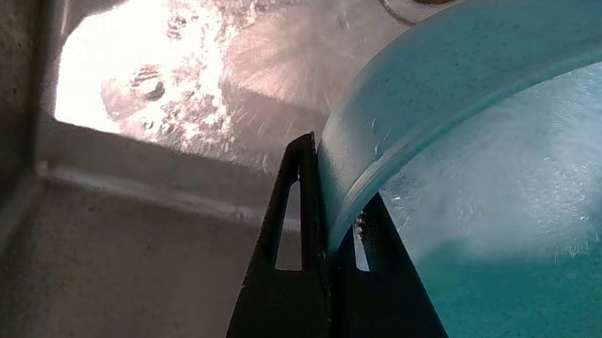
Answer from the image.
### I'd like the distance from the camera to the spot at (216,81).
About 298 mm

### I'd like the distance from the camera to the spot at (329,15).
About 292 mm

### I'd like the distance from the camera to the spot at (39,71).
About 262 mm

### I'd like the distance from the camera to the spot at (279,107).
About 314 mm

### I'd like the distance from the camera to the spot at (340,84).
About 323 mm

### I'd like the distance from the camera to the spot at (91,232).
About 280 mm

